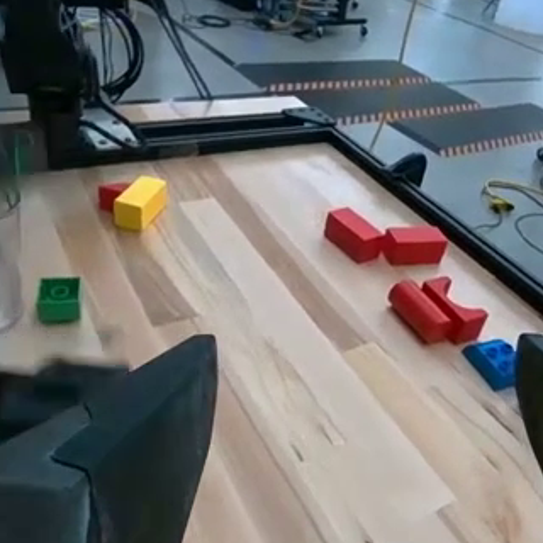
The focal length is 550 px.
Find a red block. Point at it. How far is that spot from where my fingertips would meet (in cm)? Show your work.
Where the fingertips would meet: pixel (366, 358), depth ≈ 10.9 cm
Red block: pixel (352, 235), depth ≈ 57.6 cm
Forward = object depth − fingertip depth = 57.6 − 10.9 = 46.7 cm
Right of the fingertips ≈ 3.1 cm
Down from the fingertips ≈ -5.0 cm
Distance = √(forward² + right² + down²) = √(46.7² + 3.1² + (-5.0)²) = 47.1 cm
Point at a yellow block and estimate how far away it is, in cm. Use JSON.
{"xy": [141, 202], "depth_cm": 56.1}
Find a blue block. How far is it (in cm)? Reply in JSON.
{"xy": [492, 355], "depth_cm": 46.4}
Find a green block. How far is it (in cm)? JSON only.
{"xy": [58, 291], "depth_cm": 44.5}
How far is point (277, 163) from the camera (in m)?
0.743
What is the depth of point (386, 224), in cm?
65.5
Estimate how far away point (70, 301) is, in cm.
43.5
